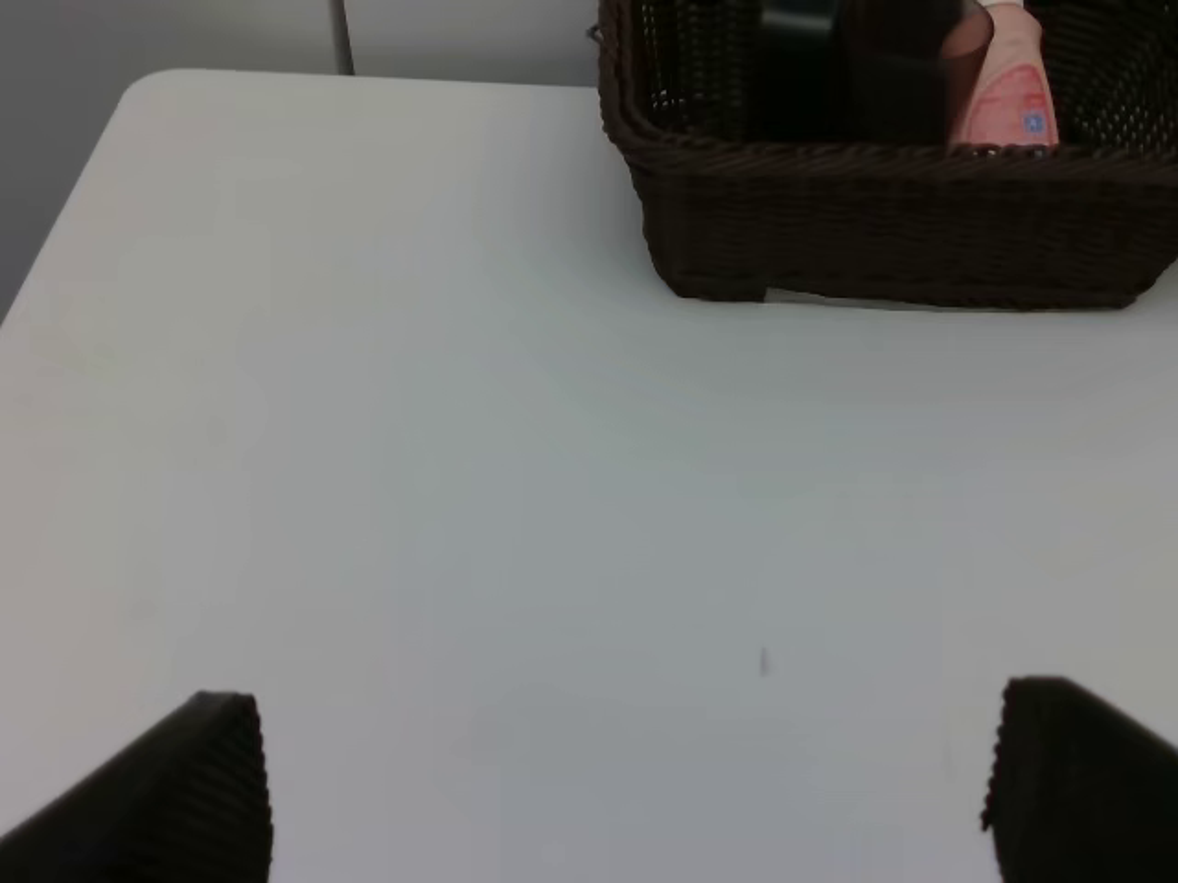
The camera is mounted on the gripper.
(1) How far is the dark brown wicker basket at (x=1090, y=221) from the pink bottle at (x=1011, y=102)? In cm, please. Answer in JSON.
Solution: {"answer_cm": 9.2}
